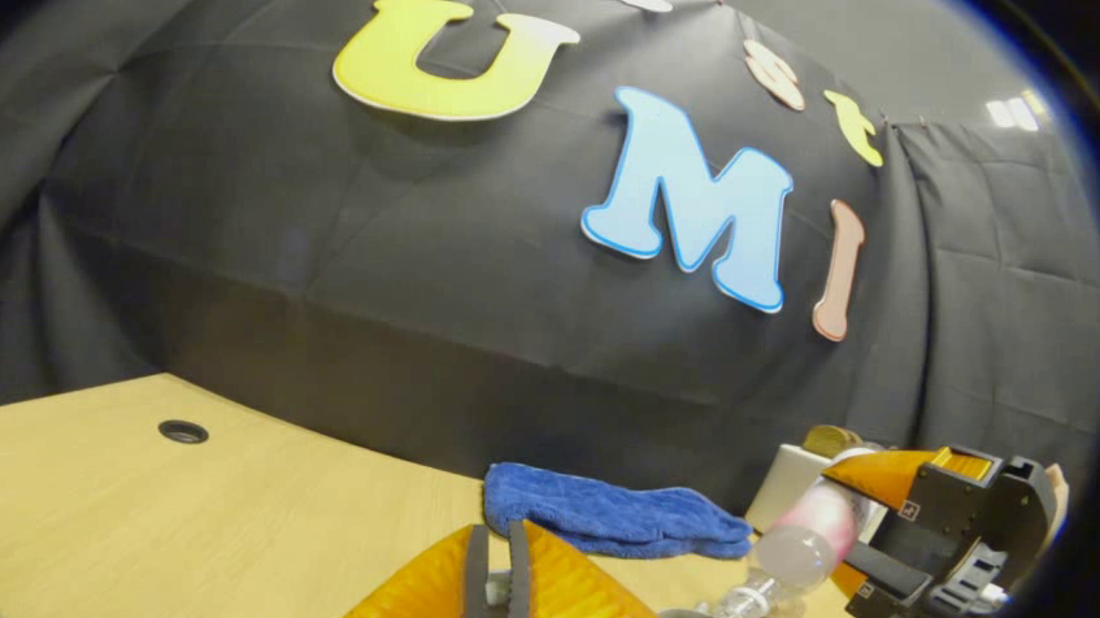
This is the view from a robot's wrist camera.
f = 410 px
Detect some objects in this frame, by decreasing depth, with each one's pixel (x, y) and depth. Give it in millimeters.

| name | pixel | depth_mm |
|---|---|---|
| blue letter M | [661, 152] | 533 |
| blue towel | [594, 516] | 413 |

